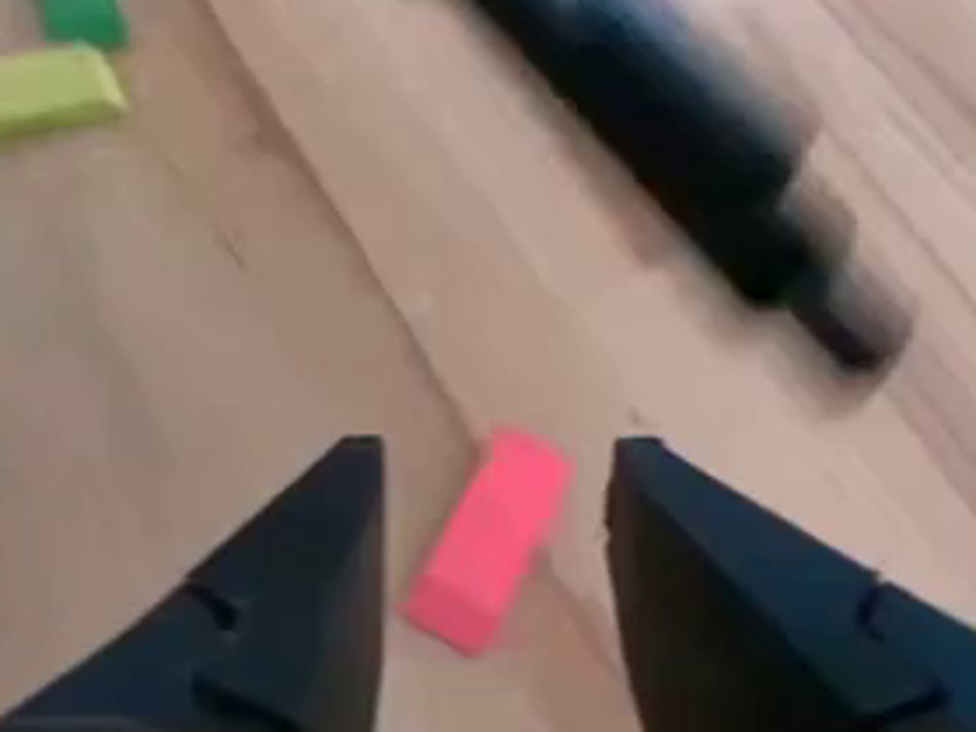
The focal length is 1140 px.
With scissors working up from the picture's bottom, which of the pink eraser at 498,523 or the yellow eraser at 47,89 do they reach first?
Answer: the pink eraser
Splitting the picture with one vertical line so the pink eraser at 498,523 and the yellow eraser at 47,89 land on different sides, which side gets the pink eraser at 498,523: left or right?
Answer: right
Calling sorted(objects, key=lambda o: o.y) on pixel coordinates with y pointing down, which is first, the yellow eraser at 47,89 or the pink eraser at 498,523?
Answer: the yellow eraser
